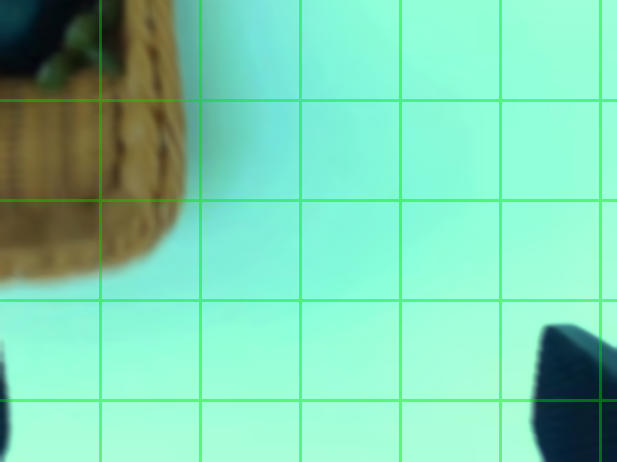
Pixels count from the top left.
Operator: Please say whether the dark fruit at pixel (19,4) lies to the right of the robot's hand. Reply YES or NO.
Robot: NO
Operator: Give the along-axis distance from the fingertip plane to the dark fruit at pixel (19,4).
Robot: 0.198 metres
